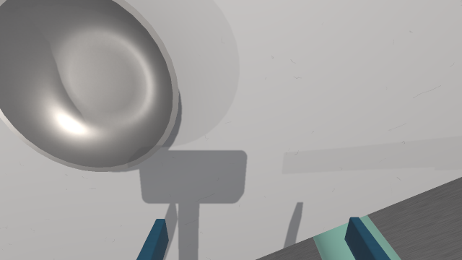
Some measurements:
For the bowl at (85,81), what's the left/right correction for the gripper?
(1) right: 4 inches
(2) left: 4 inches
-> 2
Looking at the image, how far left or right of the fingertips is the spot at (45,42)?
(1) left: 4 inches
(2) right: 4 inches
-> 1
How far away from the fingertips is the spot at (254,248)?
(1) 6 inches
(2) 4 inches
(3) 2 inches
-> 2
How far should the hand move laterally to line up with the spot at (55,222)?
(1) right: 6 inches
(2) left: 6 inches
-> 2
